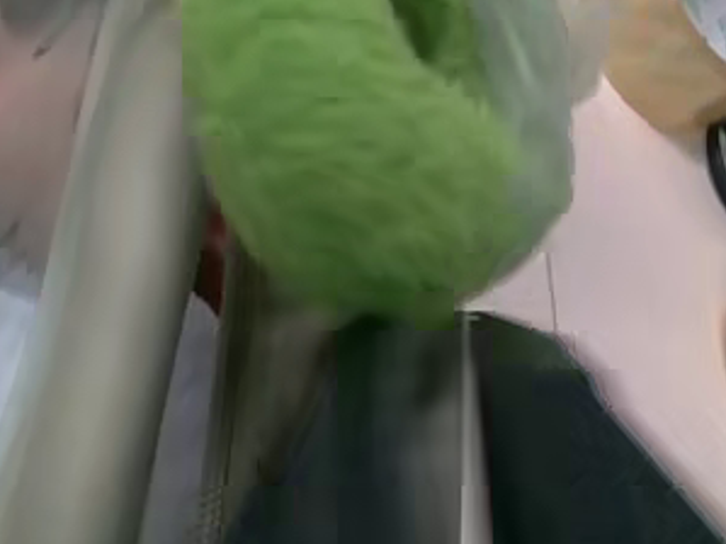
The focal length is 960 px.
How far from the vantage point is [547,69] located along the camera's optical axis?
3.63 inches

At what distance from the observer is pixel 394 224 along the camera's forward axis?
0.076m

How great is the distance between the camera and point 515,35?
0.090m

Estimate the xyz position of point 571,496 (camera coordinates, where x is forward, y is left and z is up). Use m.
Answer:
(0.067, -0.015, -0.016)

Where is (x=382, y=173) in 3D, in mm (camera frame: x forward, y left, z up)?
(75, -1, 8)

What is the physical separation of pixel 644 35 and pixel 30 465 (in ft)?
1.414

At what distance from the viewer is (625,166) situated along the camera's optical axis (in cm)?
45.8

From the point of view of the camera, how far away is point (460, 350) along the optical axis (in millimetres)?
82

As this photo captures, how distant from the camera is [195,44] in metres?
0.075

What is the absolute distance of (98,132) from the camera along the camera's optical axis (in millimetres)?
94

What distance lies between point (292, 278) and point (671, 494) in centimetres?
3.3

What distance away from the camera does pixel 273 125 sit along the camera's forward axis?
0.241 feet

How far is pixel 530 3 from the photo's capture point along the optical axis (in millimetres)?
93

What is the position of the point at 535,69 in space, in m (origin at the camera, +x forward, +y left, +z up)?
(0.090, -0.016, 0.019)
